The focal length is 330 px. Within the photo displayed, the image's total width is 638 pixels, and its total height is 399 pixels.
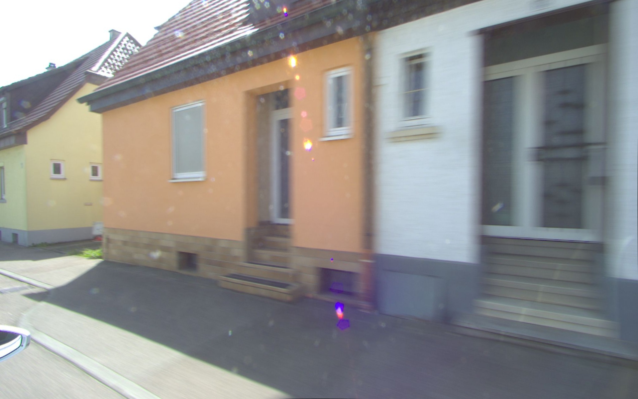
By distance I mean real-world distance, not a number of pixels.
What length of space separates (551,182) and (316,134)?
3.02 meters

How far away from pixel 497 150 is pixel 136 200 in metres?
7.29

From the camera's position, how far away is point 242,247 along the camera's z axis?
552cm

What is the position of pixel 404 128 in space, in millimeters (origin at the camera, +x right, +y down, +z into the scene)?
(1087, -944, 4162)

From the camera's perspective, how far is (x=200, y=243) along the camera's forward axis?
6156 mm

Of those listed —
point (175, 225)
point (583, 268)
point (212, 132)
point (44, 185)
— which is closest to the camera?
point (583, 268)

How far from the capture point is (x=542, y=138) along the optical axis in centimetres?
391

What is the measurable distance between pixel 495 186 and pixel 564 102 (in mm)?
1155

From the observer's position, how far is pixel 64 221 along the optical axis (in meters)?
12.3

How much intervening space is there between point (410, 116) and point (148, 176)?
5790 millimetres

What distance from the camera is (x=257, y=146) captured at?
5.87 metres

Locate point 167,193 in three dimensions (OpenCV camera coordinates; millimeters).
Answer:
(-3131, -239, 6752)

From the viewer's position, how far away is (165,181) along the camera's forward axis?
6800mm

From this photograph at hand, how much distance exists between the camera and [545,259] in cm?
389

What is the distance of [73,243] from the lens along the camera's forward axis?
38.2 ft

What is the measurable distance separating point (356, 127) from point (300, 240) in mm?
1772

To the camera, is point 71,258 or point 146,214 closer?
point 146,214

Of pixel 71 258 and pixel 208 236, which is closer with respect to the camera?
pixel 208 236

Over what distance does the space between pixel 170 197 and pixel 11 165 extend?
10153 millimetres

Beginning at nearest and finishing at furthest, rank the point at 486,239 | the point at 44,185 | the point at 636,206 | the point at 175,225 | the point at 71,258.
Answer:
the point at 636,206 < the point at 486,239 < the point at 175,225 < the point at 71,258 < the point at 44,185

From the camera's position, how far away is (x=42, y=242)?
11344mm

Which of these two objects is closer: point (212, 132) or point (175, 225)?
point (212, 132)

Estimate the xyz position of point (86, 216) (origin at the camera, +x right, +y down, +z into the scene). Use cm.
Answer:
(-920, 41, 1288)
